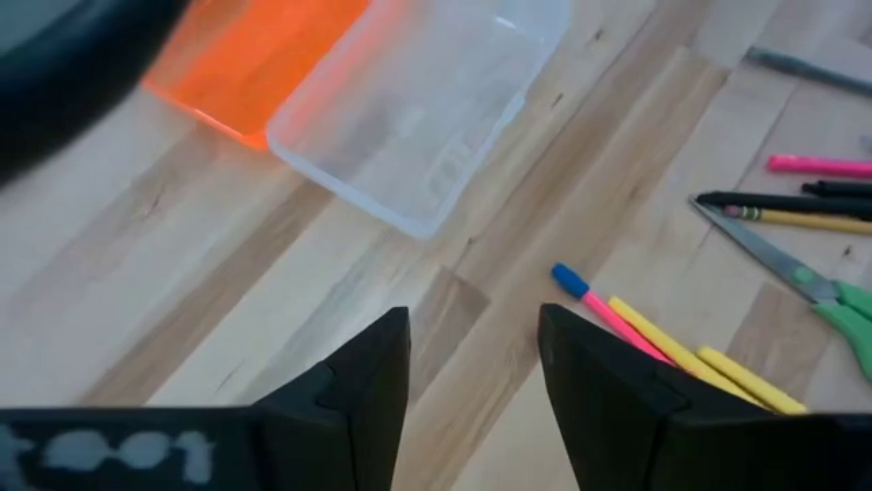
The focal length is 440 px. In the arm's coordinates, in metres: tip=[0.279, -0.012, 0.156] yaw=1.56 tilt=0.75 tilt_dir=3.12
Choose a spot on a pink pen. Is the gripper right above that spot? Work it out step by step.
Pink pen: at (782, 162)
Spot straight below the gripper: (453, 390)
Error right in the image ≈ 0.227 m
Error up in the image ≈ 0.147 m
Image right, in the arm's axes = (cos(yaw), sin(yaw)) = (cos(1.56), sin(1.56)) = (0.011, 1.000)
Image up, in the arm's axes = (-sin(yaw), cos(yaw)) = (-1.000, 0.011)
Move = error right × image right + error up × image up = 0.227 × (0.011, 1.000) + 0.147 × (-1.000, 0.011) = (-0.145, 0.229) m
Target = tip + move = (0.279, -0.012) + (-0.145, 0.229) = (0.134, 0.217) m
Length of the move = √((-0.145)² + 0.229²) = 0.271 m
Lined up (within 0.02 m)? 0.271 ≥ 0.02, so no
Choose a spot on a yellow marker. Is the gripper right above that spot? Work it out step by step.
Yellow marker: at (715, 359)
Spot straight below the gripper: (453, 390)
Error right in the image ≈ 0.154 m
Error up in the image ≈ 0.016 m
Image right, in the arm's axes = (cos(yaw), sin(yaw)) = (cos(1.56), sin(1.56)) = (0.011, 1.000)
Image up, in the arm's axes = (-sin(yaw), cos(yaw)) = (-1.000, 0.011)
Move = error right × image right + error up × image up = 0.154 × (0.011, 1.000) + 0.016 × (-1.000, 0.011) = (-0.014, 0.154) m
Target = tip + move = (0.279, -0.012) + (-0.014, 0.154) = (0.265, 0.142) m
Length of the move = √((-0.014)² + 0.154²) = 0.155 m
Lined up (within 0.02 m)? 0.155 ≥ 0.02, so no
